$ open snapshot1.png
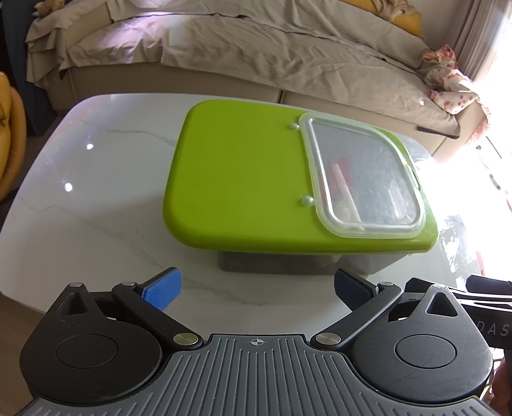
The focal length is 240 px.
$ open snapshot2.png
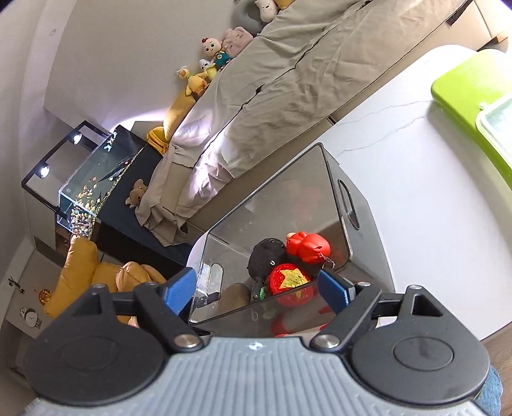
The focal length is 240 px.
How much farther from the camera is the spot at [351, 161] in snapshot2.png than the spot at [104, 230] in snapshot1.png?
11.7 cm
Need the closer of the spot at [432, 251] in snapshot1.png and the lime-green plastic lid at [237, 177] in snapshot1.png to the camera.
The lime-green plastic lid at [237, 177] in snapshot1.png
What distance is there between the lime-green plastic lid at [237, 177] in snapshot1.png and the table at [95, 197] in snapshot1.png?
~29.6 cm
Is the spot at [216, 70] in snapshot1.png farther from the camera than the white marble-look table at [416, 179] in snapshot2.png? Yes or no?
Yes
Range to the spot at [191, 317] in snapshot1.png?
~30.2 cm
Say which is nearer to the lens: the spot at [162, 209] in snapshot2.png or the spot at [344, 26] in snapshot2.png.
The spot at [344, 26] in snapshot2.png
